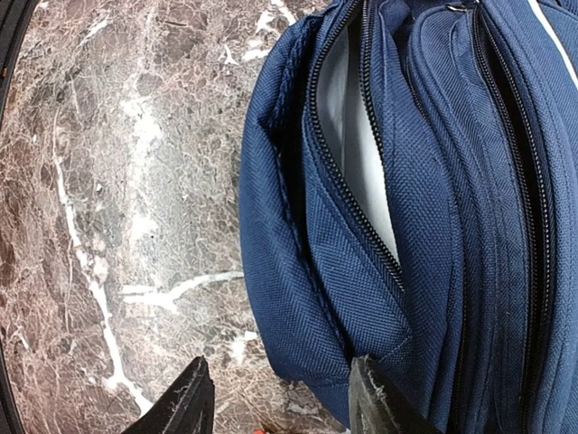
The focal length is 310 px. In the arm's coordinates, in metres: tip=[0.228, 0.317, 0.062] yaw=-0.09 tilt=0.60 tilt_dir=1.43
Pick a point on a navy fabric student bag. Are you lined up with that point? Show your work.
Navy fabric student bag: pixel (410, 155)
Going straight down, the gripper lands at: (278, 339)
Gap right in the image ≈ 0.043 m
Gap up in the image ≈ 0.071 m
Image right, in the arm's axes = (cos(yaw), sin(yaw)) = (cos(-0.09), sin(-0.09)) = (0.996, -0.090)
Image up, in the arm's axes = (-sin(yaw), cos(yaw)) = (0.090, 0.996)
Move = gap right · image right + gap up · image up = 0.043 · (0.996, -0.090) + 0.071 · (0.090, 0.996) = (0.049, 0.067) m
Goal = tip + move = (0.228, 0.317) + (0.049, 0.067) = (0.277, 0.384) m
Distance to move = √(0.049² + 0.067²) = 0.083 m
Lined up (within 0.02 m)? 0.083 ≥ 0.02, so no
